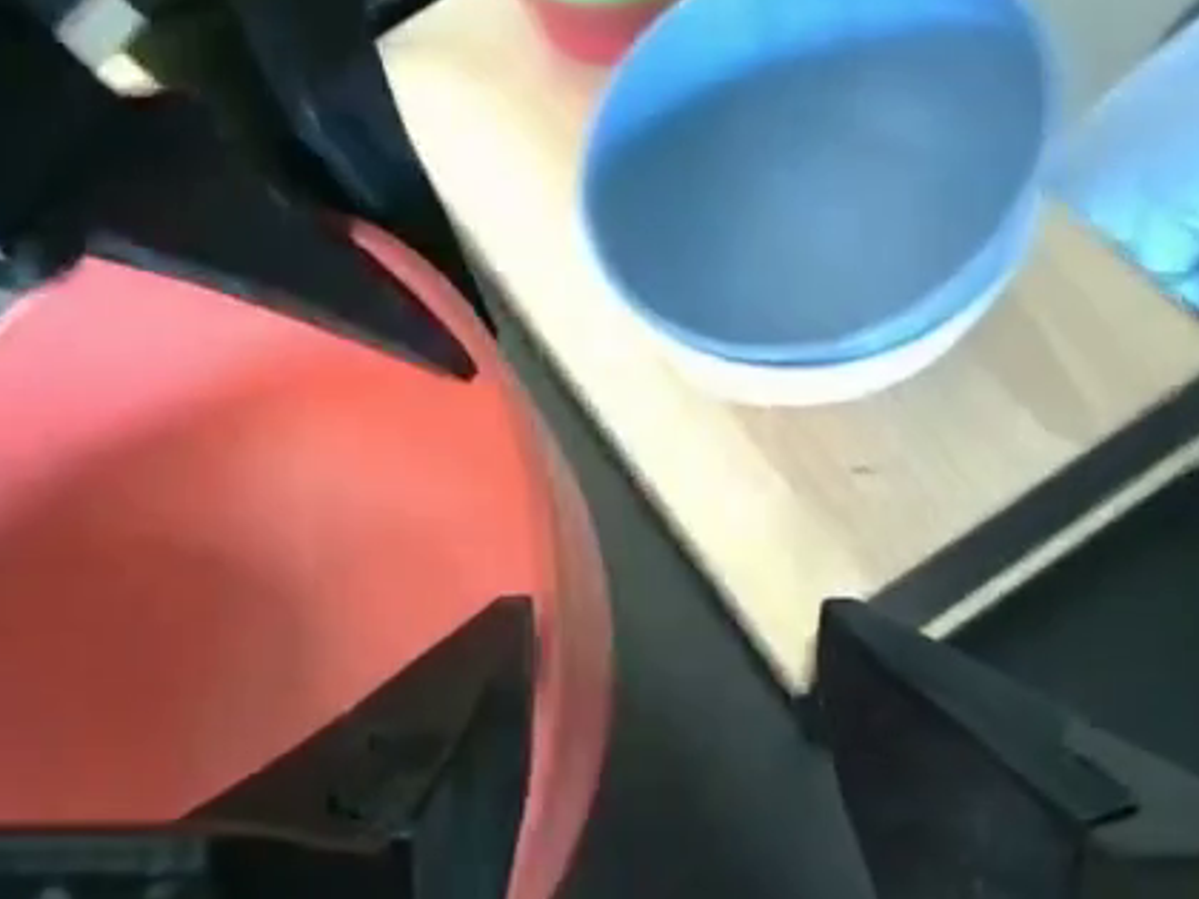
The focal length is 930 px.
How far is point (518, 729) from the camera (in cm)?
9.1
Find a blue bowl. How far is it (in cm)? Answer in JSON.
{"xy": [820, 135], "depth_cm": 32.7}
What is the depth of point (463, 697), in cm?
7.7
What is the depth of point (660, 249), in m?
0.317
